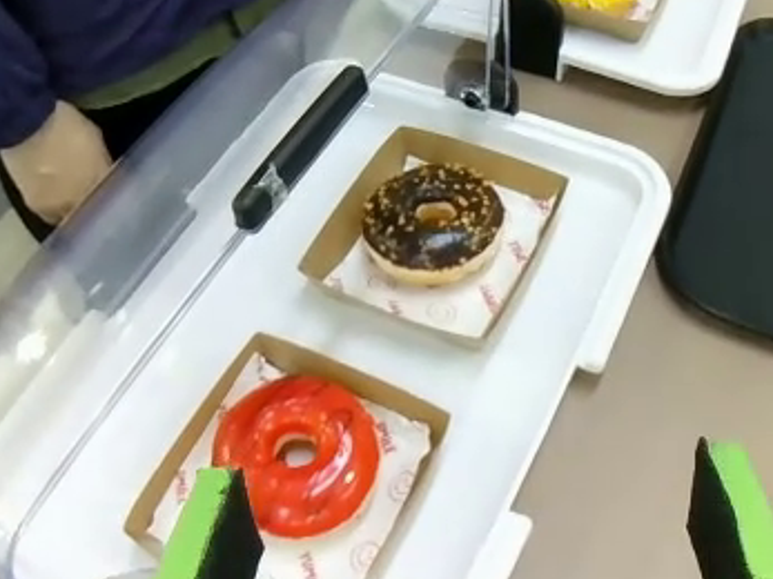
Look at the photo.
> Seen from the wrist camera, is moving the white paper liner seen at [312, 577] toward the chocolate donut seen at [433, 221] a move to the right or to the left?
right
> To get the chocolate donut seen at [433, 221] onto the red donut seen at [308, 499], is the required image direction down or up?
down
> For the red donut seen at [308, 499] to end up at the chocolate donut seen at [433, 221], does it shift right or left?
right
